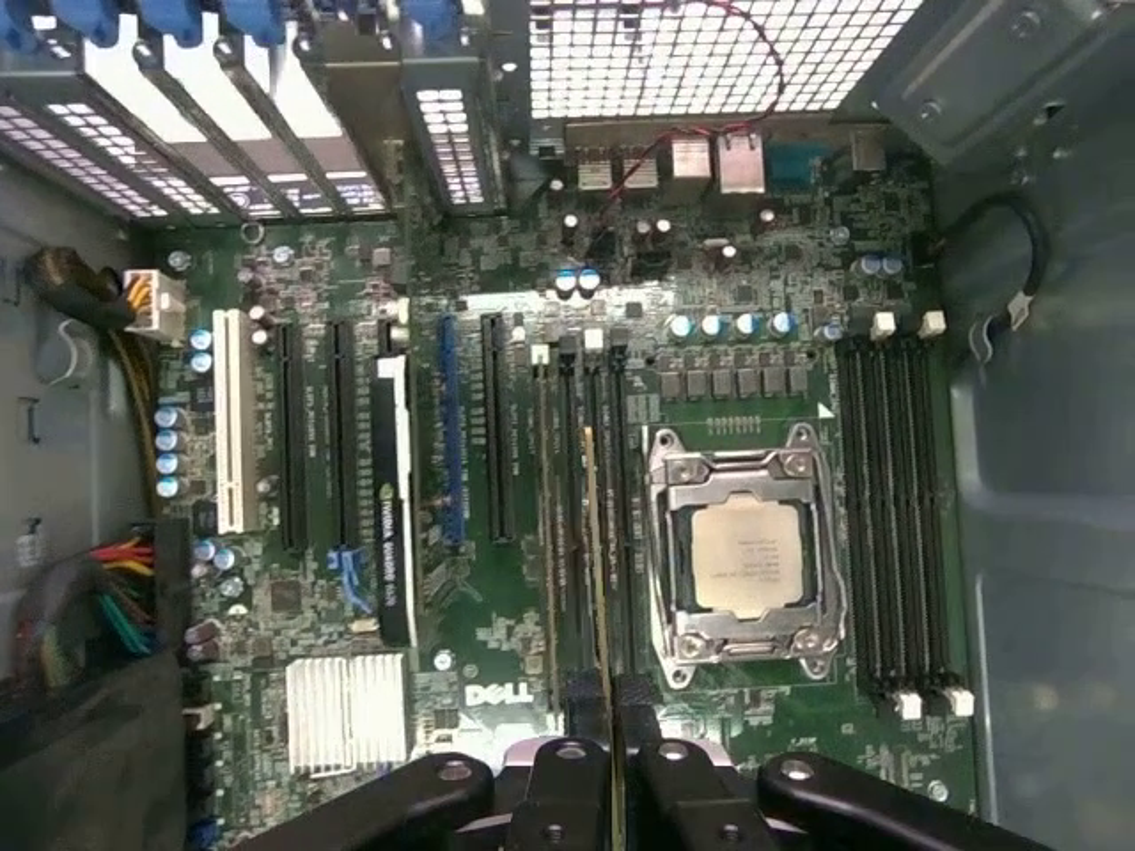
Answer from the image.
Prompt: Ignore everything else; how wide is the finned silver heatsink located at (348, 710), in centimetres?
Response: roughly 4.4 cm

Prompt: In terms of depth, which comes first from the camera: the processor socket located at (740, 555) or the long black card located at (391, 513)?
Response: the long black card

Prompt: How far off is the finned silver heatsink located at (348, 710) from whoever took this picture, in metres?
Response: roughly 0.267 m

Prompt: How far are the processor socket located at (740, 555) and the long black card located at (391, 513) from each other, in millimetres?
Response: roughly 139 mm

